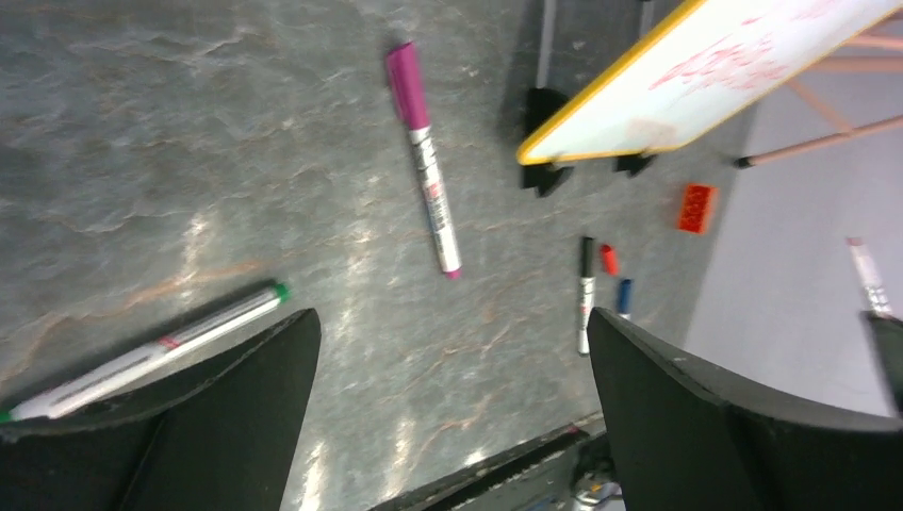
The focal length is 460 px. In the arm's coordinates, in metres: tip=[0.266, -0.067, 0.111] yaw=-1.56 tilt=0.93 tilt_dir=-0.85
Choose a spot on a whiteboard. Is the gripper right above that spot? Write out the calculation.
Whiteboard: at (728, 47)
Where the gripper would land: (296, 245)
Offset right in the image ≈ 0.232 m
Offset up in the image ≈ 0.097 m
Image right, in the arm's axes = (cos(yaw), sin(yaw)) = (cos(-1.56), sin(-1.56)) = (0.011, -1.000)
Image up, in the arm's axes = (-sin(yaw), cos(yaw)) = (1.000, 0.011)
Move = offset right · image right + offset up · image up = 0.232 · (0.011, -1.000) + 0.097 · (1.000, 0.011) = (0.100, -0.231) m
Goal = tip + move = (0.266, -0.067) + (0.100, -0.231) = (0.366, -0.298) m
Distance to move = √(0.100² + (-0.231)²) = 0.252 m
Lined up (within 0.02 m)? 0.252 ≥ 0.02, so no
